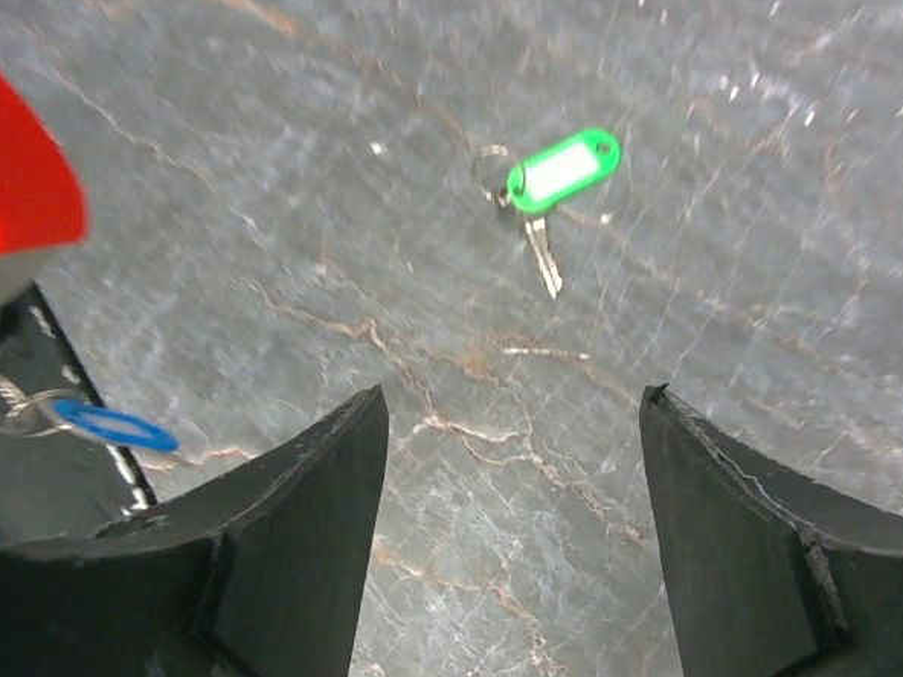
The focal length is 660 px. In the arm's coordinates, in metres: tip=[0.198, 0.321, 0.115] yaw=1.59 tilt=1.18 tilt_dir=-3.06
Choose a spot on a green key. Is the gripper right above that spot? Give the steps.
Green key: at (574, 165)
Where the gripper would land: (556, 450)
Offset right in the picture: about 0.010 m
Offset up in the picture: about 0.113 m
Picture right, in the arm's axes = (cos(yaw), sin(yaw)) = (cos(1.59), sin(1.59)) = (-0.019, 1.000)
Picture up, in the arm's axes = (-sin(yaw), cos(yaw)) = (-1.000, -0.019)
Move = offset right * picture right + offset up * picture up = 0.010 * (-0.019, 1.000) + 0.113 * (-1.000, -0.019) = (-0.113, 0.008) m
Target = tip + move = (0.198, 0.321) + (-0.113, 0.008) = (0.085, 0.329) m
Length of the move = sqrt((-0.113)^2 + 0.008^2) = 0.113 m
Lined up (within 0.02 m)? 0.113 >= 0.02, so no
